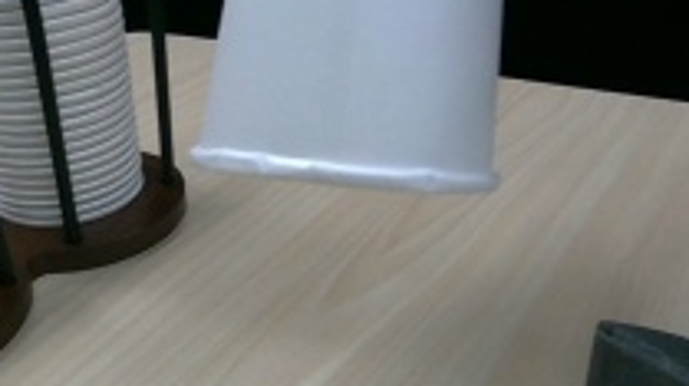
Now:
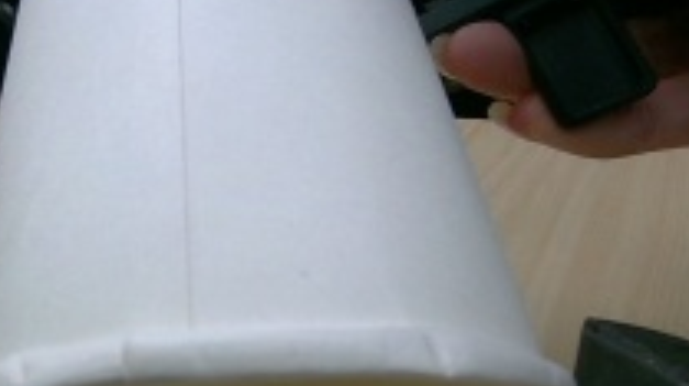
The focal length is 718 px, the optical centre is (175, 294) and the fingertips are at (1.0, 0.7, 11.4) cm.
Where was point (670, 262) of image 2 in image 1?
[683, 214]
